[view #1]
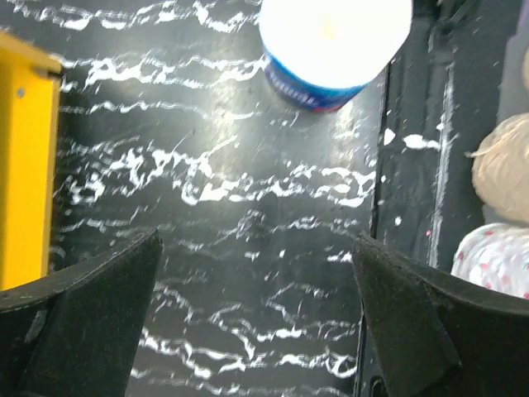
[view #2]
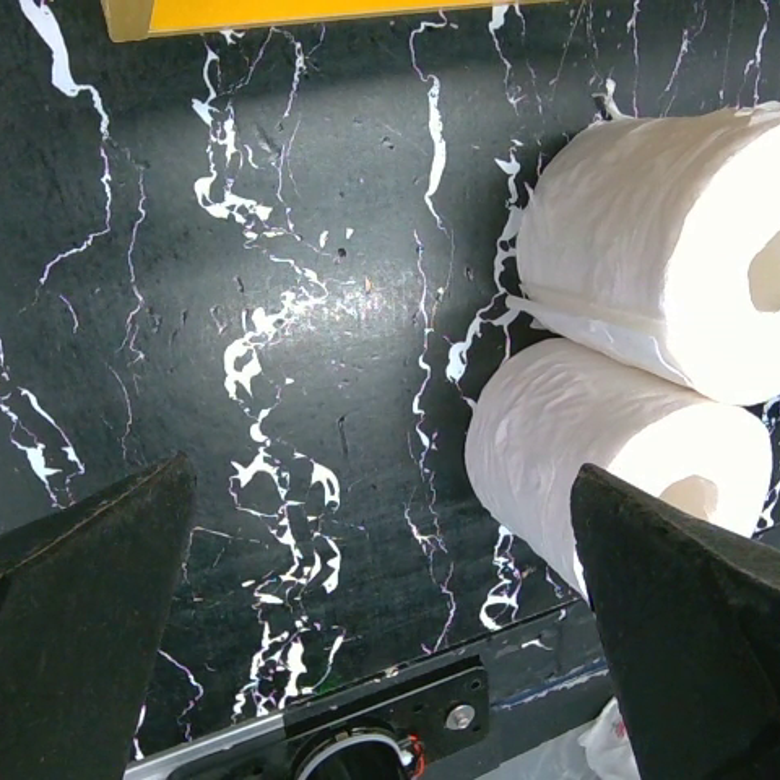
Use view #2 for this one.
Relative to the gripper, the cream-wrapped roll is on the right.
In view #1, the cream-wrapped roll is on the right.
